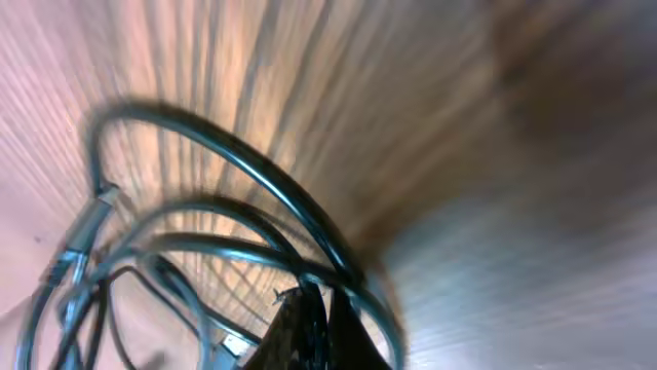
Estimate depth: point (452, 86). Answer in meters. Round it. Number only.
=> 0.05
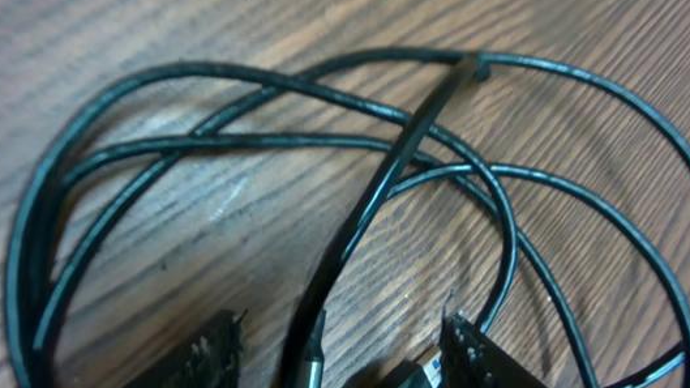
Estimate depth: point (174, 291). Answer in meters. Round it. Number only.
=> 0.13
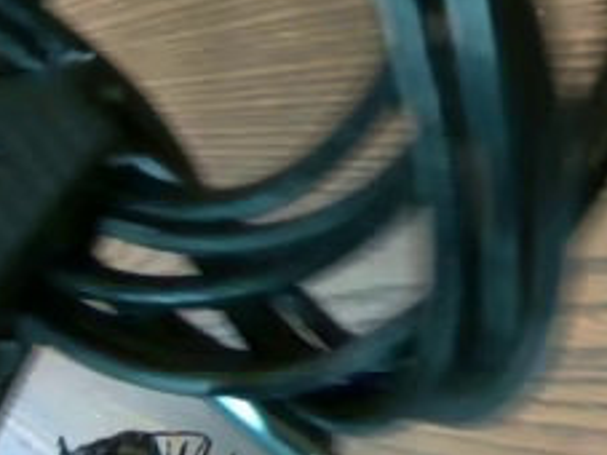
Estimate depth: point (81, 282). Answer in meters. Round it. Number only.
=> 0.13
